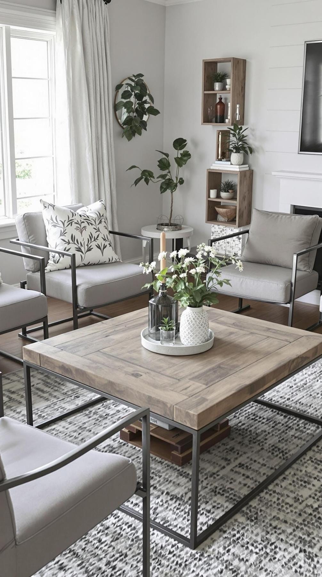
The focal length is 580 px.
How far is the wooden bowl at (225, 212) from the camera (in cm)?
560.9
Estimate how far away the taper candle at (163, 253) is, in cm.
250.2
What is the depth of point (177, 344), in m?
2.535
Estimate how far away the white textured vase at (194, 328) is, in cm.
254.7
